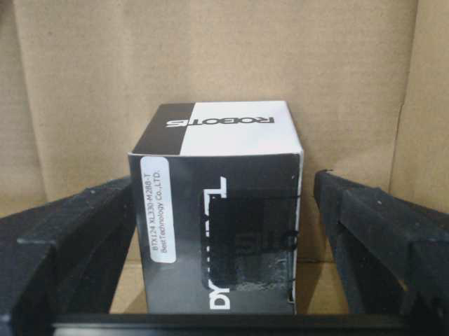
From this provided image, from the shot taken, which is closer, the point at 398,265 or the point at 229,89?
the point at 398,265

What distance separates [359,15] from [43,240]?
0.401 feet

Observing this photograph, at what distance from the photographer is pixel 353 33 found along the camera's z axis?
0.155 m

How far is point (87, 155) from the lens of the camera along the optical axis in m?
0.180

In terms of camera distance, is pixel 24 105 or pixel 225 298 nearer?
pixel 225 298

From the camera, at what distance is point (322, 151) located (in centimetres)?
17.4

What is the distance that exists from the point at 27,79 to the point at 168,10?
5.9 centimetres

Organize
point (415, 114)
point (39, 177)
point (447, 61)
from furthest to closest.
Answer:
point (39, 177), point (415, 114), point (447, 61)

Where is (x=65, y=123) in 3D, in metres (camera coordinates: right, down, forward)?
(-0.060, -0.019, 0.175)

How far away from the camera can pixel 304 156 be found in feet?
0.575

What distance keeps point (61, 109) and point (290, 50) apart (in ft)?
0.287

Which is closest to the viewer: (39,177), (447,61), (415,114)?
(447,61)

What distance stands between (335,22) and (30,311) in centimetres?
12.8

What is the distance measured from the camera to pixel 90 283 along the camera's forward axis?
4.79 inches

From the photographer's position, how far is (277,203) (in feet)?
0.412

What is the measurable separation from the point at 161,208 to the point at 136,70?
61mm

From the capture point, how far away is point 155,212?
0.129 meters

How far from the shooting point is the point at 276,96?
16.6 cm

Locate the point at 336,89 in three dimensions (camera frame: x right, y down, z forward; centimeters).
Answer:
(4.1, -3.0, 16.4)

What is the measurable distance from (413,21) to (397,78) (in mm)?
19

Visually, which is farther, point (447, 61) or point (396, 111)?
point (396, 111)

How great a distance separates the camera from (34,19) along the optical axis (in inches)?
6.25

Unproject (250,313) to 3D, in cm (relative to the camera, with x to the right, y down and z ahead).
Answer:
(0.9, 4.3, 14.1)
